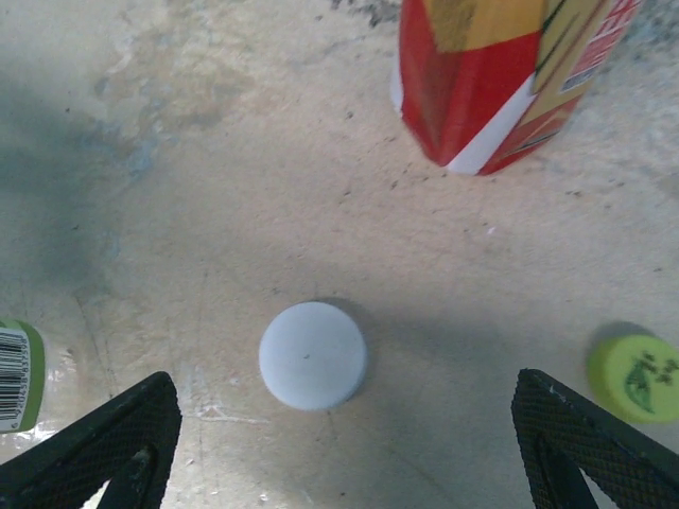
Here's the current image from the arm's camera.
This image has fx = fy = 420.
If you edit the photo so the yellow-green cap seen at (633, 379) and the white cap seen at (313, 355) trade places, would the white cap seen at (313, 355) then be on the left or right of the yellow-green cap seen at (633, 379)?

Right.

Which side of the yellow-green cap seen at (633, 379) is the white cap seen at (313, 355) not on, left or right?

Right.

